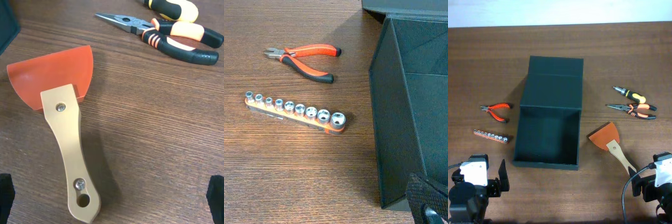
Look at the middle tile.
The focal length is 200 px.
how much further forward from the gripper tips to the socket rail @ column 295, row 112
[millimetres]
Around 138 millimetres.
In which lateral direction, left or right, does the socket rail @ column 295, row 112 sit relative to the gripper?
Left.
